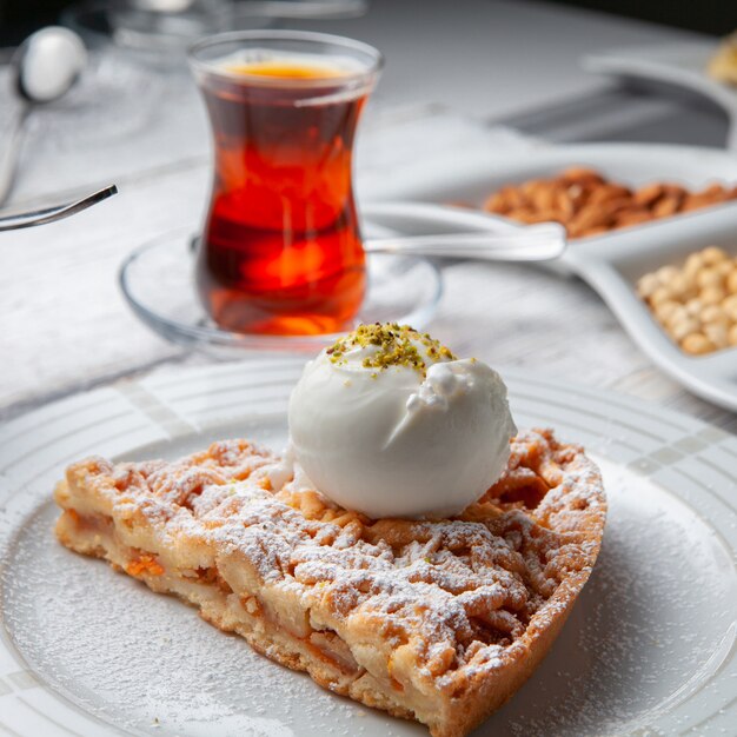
larger_object the apple pie crust near 357,571 vs the glass saucer near 192,325	apple pie crust
width of the scoop of ice cream near 400,425 in scene (cm)	5.3
farther from lens, the apple pie crust near 357,571 or the tulip-shaped tea glass near 281,179	tulip-shaped tea glass
proximity winner the spoon handle near 479,245 vs the scoop of ice cream near 400,425	scoop of ice cream
camera range to the glass saucer near 192,325 (cm)	55.2
